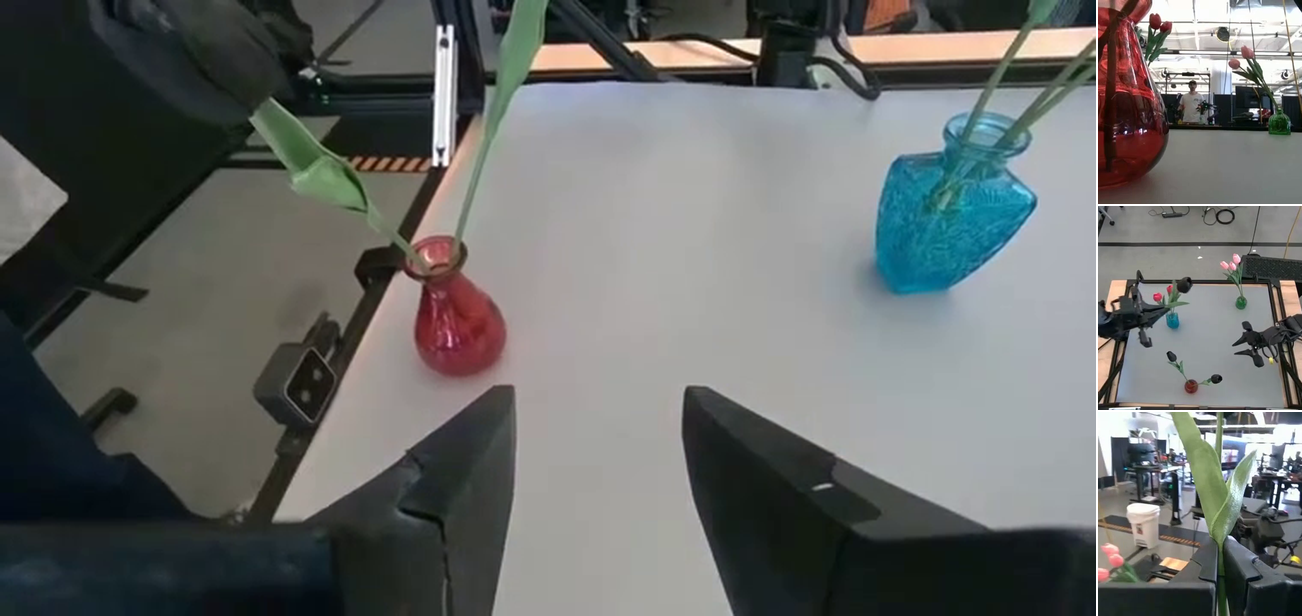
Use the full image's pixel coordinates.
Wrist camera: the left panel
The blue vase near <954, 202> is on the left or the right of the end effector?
Right for the blue vase near <954, 202>.
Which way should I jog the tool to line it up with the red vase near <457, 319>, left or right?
Left, I think.
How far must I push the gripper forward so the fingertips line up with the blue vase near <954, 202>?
26.9 cm more.
